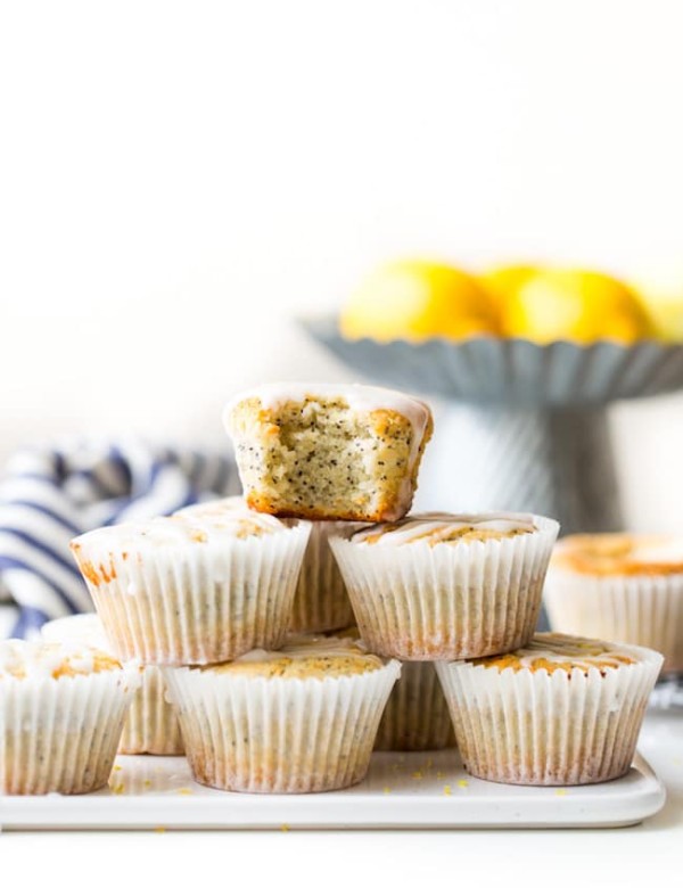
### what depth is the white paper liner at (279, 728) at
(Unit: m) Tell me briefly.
0.628 m.

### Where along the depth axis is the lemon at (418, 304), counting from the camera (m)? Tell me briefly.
0.936 m or so.

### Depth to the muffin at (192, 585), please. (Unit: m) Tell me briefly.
0.639 m.

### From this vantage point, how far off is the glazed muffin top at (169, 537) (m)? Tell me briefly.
0.645 m.

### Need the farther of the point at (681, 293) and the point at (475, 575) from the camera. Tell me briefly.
The point at (681, 293) lies farther out.

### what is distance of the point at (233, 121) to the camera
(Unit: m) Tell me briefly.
Roughly 1.121 m from the viewpoint.

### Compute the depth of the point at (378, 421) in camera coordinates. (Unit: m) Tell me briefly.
Looks like 0.662 m.

